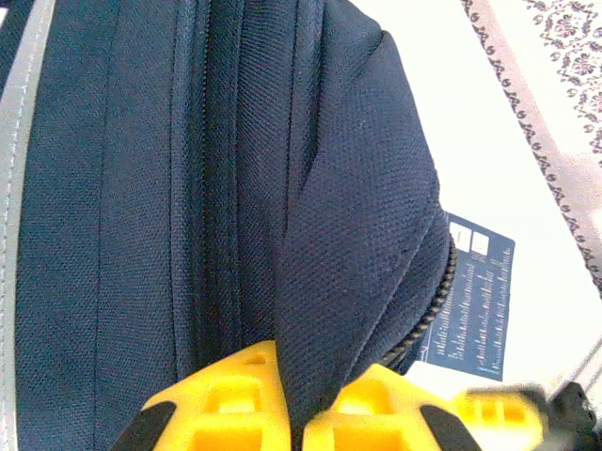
Check whether the distance from the camera to the navy fabric at (x=357, y=244) exceeds 3.3 cm. Return JSON.
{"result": true}
what depth is point (x=375, y=324) at
I need it in centimeters. Return JSON.
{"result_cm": 6.4}
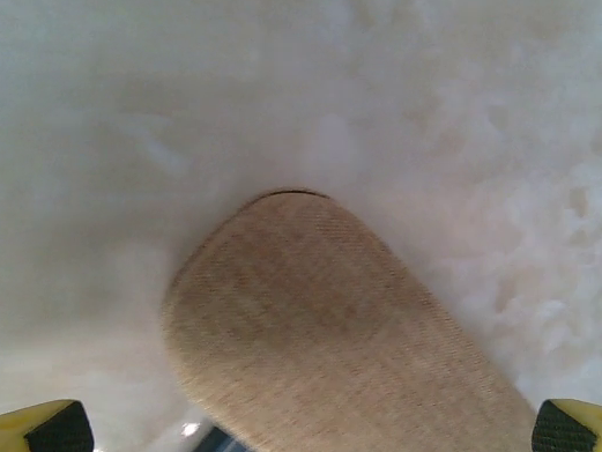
Check whether the distance from the camera to the tan pouch at (x=334, y=350) exceeds 9.9 cm. Return JSON.
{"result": true}
what depth is point (x=401, y=68) at
I need it in centimeters. Return JSON.
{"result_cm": 14.1}
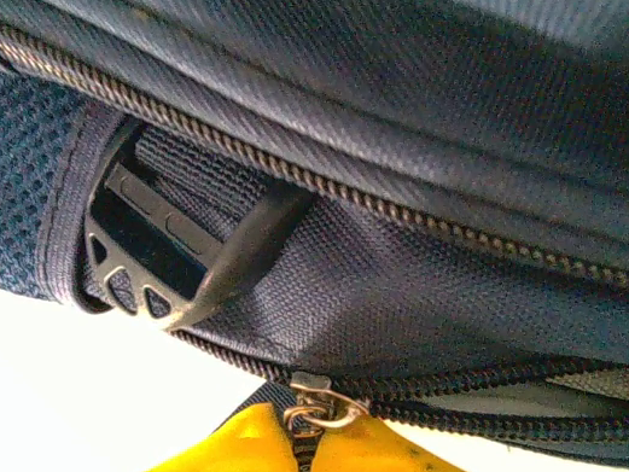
Check whether the distance from the camera to point (x=217, y=147) exceeds 4.9 cm. Return JSON.
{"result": true}
what depth is the zipper at (x=545, y=427) at
I need it in centimeters. Return JSON.
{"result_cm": 7.8}
